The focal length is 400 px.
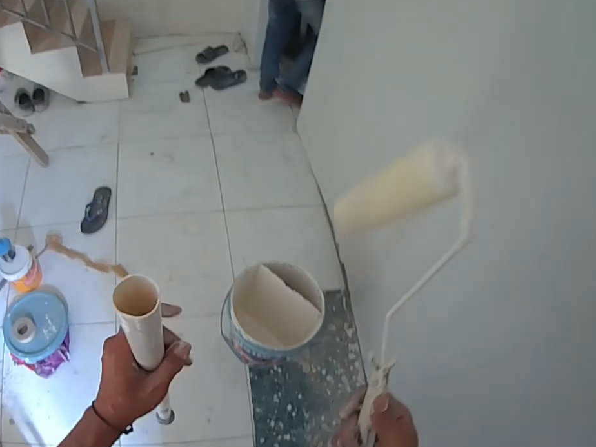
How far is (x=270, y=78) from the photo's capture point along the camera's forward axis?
7.486ft

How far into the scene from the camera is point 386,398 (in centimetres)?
35.2

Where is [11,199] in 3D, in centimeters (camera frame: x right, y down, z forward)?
(-141.5, -15.8, 161.7)

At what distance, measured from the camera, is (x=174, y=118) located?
2.139 meters

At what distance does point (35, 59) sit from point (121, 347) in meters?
2.202

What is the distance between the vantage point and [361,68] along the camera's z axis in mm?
1444

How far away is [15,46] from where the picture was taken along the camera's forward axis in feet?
5.493

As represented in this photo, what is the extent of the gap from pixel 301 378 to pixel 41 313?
109.9 centimetres

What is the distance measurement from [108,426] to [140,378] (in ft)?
0.236

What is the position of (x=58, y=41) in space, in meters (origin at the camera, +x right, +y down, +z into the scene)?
(-1.182, -1.026, 1.672)

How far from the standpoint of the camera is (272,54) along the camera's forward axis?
7.202ft

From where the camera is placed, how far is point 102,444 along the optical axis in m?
0.334

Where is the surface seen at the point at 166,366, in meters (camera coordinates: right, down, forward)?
(-0.125, 0.141, 0.357)

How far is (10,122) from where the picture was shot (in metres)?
1.341

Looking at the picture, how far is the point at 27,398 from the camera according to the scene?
1173mm
